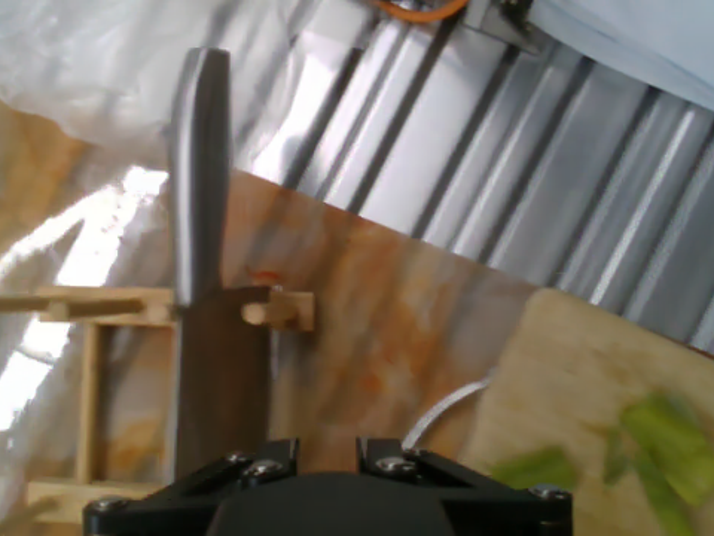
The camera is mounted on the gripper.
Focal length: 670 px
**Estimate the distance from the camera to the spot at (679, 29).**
35.8 centimetres

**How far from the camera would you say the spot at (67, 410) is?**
38.9 centimetres

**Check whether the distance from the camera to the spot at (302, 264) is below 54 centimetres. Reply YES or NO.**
YES

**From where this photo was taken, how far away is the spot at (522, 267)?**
37.8 centimetres

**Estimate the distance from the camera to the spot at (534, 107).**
38.1 centimetres

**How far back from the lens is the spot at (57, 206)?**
39.1 centimetres

